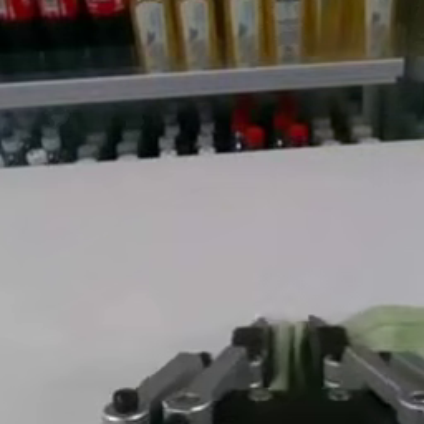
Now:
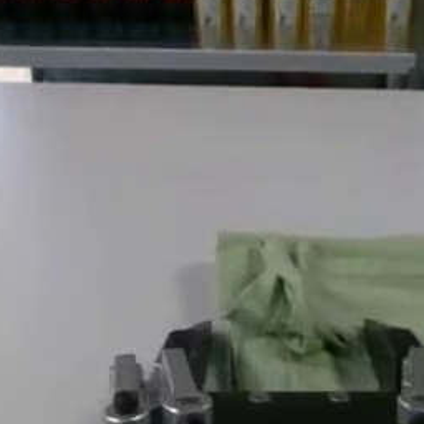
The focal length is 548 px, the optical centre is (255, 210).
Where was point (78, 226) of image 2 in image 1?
out of view
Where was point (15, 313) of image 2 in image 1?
out of view
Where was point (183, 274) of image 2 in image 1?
out of view
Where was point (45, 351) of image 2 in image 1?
out of view
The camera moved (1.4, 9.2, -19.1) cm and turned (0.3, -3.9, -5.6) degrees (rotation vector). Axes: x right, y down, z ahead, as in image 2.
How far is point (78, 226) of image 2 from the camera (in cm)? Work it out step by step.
Match in image 1: out of view, so can't triangulate
Depth by eye ≈ 32.5 cm
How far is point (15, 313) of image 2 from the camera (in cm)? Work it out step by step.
Match in image 1: out of view, so can't triangulate
Depth by eye ≈ 25.5 cm
